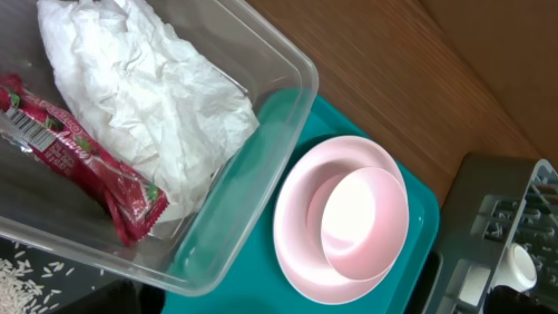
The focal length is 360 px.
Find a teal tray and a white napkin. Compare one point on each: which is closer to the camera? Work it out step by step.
Teal tray: at (253, 313), depth ≈ 36.8 cm
White napkin: at (154, 101), depth ≈ 27.1 cm
Compare the depths: 27.1 < 36.8
Answer: white napkin
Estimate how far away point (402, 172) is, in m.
0.466
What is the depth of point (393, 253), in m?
0.423
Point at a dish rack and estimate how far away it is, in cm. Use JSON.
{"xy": [510, 205], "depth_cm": 45.5}
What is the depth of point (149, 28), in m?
0.264
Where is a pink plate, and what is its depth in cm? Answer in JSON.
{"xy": [350, 153], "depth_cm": 40.8}
